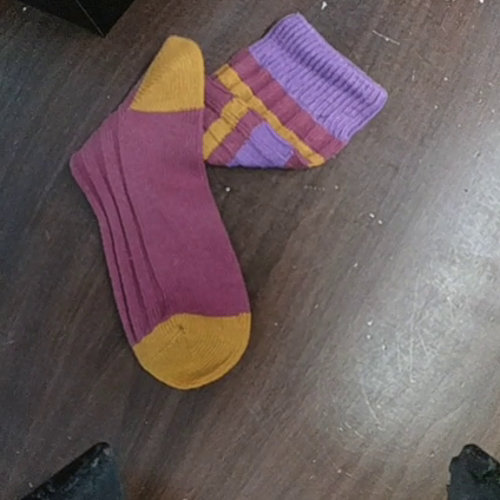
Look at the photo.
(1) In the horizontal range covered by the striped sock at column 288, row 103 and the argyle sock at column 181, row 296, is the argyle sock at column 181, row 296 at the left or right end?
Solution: Left.
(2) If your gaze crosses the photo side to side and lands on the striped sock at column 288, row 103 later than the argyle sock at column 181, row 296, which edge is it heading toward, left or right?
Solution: Right.
